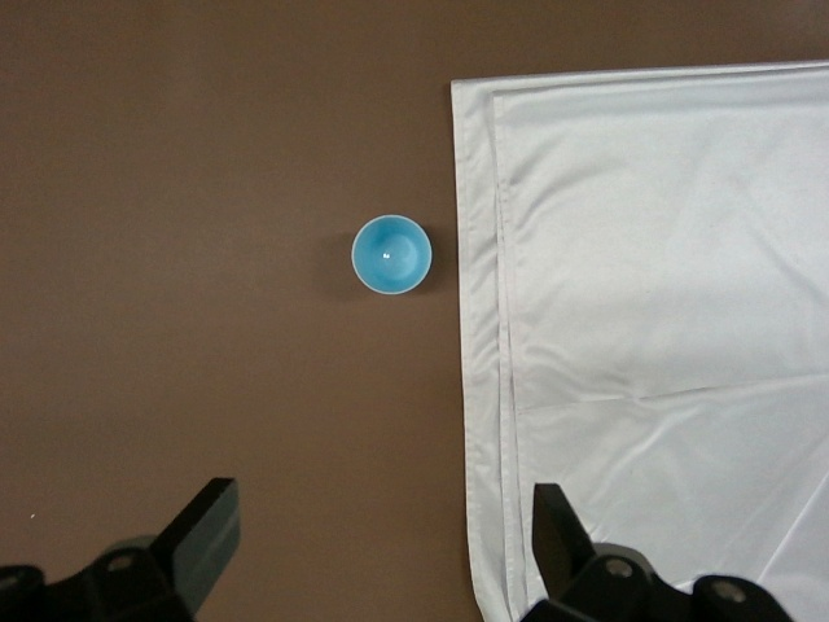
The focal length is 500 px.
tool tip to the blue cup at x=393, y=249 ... 0.420 m.
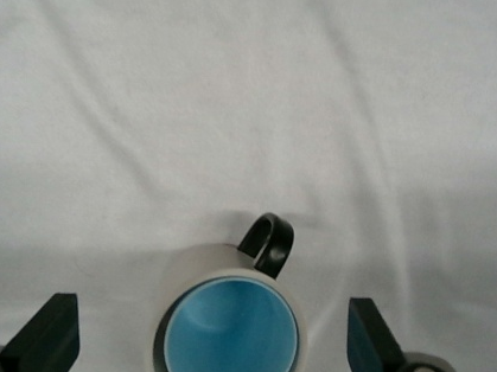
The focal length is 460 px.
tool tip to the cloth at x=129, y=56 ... 0.212 m.
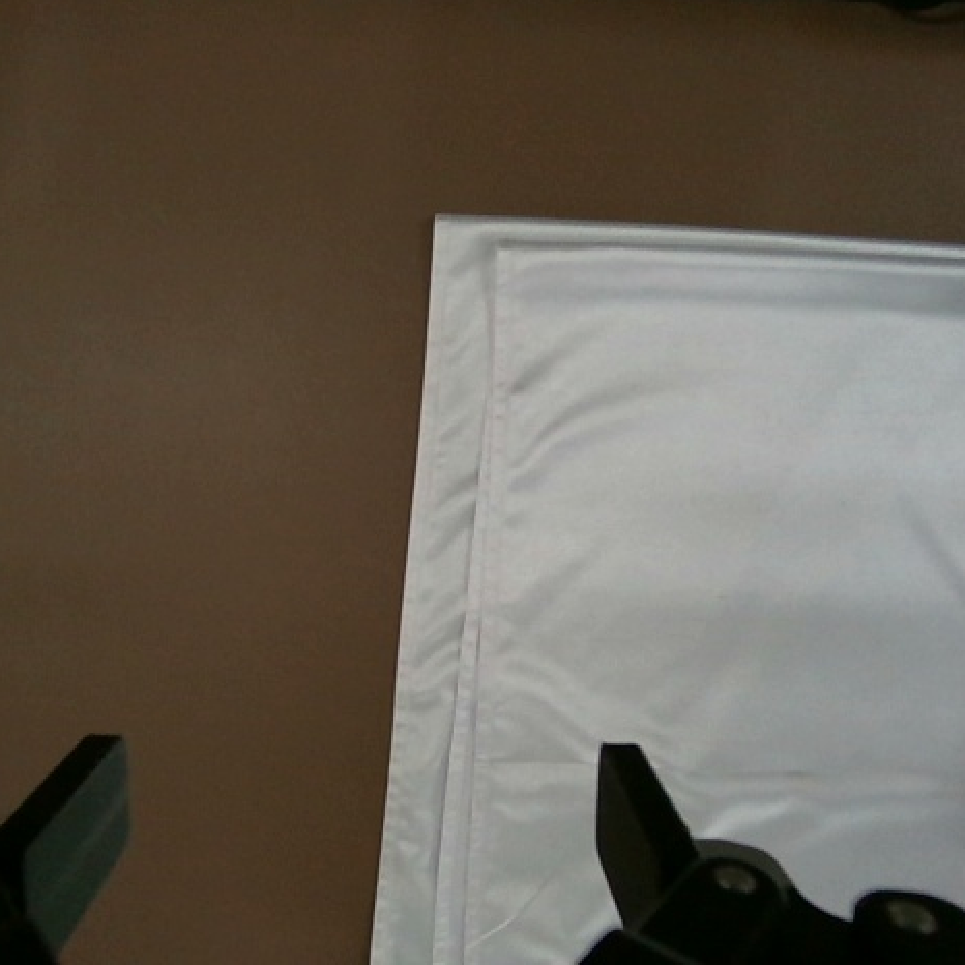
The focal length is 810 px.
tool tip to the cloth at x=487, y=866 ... 0.449 m.
